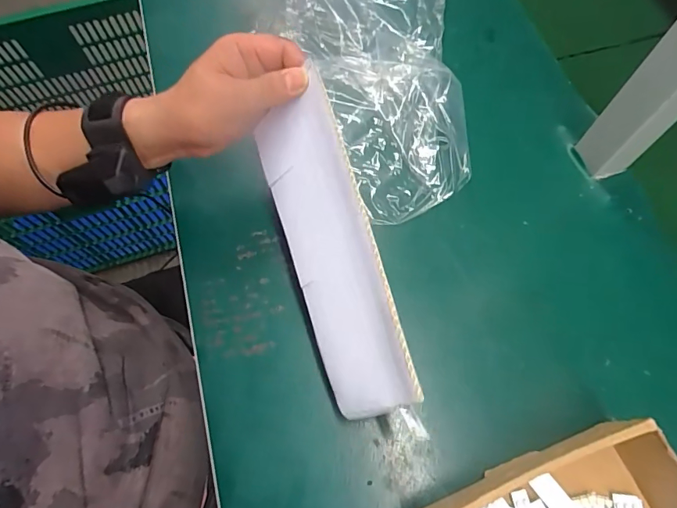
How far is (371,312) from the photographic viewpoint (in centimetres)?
28.6

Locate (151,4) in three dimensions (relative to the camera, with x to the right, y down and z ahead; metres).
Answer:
(-0.235, -0.314, 0.556)

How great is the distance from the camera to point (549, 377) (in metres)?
0.368

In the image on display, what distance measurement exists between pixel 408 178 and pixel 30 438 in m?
0.354

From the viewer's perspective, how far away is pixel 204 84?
306 mm

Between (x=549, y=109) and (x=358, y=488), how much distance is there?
0.413 meters

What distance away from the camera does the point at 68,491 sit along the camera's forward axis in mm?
254

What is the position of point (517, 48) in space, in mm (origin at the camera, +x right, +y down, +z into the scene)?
(205, -235, 505)

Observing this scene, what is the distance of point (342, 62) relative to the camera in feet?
1.604

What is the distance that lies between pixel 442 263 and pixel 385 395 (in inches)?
6.55

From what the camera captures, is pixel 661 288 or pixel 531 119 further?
pixel 531 119

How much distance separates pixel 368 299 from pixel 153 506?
214 millimetres

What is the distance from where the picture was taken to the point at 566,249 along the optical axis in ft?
1.342

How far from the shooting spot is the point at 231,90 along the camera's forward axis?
0.308 meters

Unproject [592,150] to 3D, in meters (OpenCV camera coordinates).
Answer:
(0.243, -0.099, 0.422)

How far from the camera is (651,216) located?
16.49 inches

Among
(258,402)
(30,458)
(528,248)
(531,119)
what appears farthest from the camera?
(531,119)

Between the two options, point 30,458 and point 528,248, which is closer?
point 30,458

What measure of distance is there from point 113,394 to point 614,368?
39.1 cm

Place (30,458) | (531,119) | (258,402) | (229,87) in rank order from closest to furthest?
(30,458) < (229,87) < (258,402) < (531,119)

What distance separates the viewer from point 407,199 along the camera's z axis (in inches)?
16.76

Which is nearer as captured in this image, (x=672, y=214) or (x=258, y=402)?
(x=258, y=402)

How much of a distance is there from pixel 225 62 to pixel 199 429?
0.966 feet
